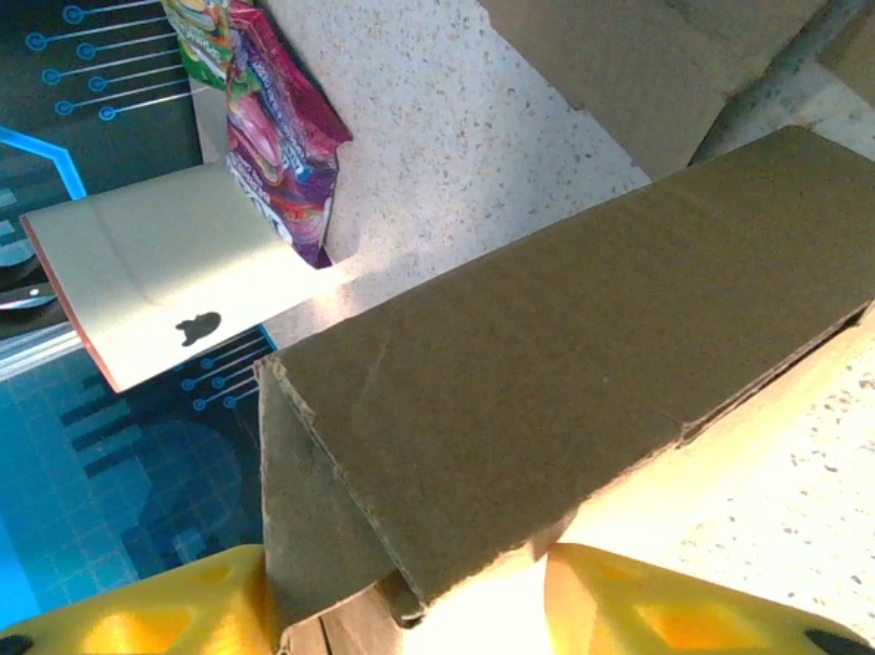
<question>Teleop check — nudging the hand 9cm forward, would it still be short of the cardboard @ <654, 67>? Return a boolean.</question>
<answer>true</answer>
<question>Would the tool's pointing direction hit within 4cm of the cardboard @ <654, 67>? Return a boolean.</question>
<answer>false</answer>
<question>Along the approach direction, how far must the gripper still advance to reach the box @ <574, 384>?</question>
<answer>1.4cm</answer>
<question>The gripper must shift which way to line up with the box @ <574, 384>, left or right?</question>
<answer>right</answer>
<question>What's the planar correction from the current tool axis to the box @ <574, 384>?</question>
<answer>2.6cm to the right / 2.7cm up</answer>
